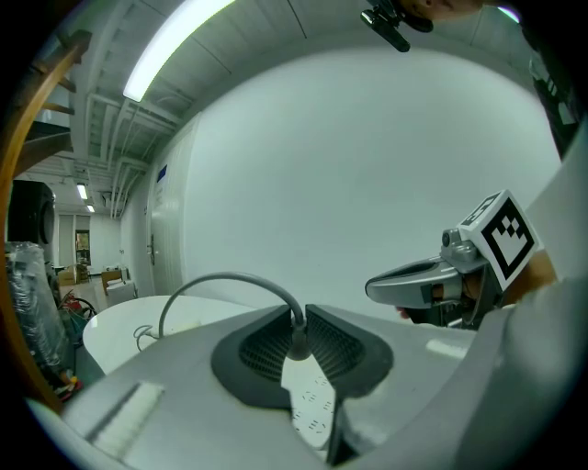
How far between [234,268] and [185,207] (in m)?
0.582

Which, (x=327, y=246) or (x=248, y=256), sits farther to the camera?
(x=248, y=256)

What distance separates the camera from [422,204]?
0.330 meters

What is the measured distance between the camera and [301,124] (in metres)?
0.465

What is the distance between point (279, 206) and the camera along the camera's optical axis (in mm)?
500

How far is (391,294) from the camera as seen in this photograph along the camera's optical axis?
126 millimetres

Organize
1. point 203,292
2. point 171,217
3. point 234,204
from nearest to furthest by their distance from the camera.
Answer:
1. point 234,204
2. point 203,292
3. point 171,217

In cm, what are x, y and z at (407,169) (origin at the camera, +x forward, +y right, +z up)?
(34.2, 34.9, 21.0)

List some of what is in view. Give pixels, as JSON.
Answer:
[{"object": "strip", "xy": [313, 404]}, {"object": "cord", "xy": [230, 275]}]

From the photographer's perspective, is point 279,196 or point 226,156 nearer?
point 279,196

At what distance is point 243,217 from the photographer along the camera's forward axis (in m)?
0.561

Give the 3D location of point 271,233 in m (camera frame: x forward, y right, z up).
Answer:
(0.512, -0.092, 0.009)

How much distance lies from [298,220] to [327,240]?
0.122m

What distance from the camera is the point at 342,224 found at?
0.421m

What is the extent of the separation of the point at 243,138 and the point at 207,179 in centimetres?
30.5

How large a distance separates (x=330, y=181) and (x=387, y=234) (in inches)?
9.68

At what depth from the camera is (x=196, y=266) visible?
69.7cm

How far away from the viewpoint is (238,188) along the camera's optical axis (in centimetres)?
57.5
